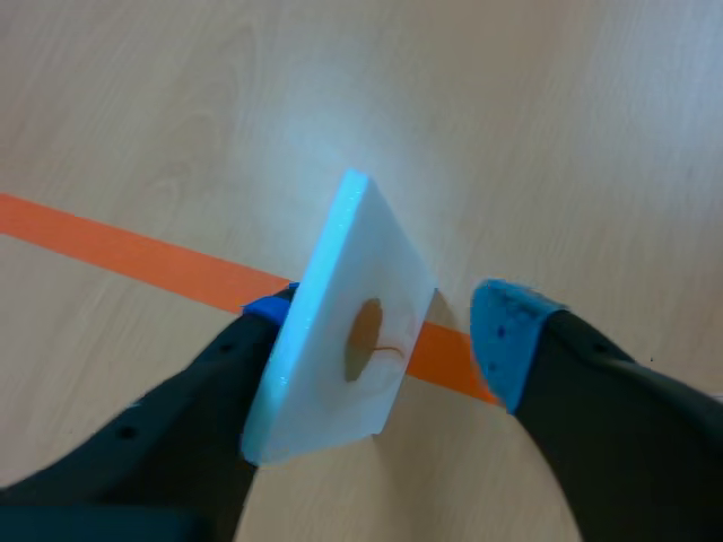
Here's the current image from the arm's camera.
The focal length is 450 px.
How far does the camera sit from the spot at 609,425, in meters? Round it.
0.09 m.
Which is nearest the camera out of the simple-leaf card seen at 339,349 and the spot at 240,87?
The simple-leaf card seen at 339,349.
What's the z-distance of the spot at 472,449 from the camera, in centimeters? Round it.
14 cm.
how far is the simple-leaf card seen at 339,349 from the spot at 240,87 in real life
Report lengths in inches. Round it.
6 in.
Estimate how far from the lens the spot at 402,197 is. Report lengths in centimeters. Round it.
17 cm.
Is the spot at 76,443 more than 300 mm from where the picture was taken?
No.
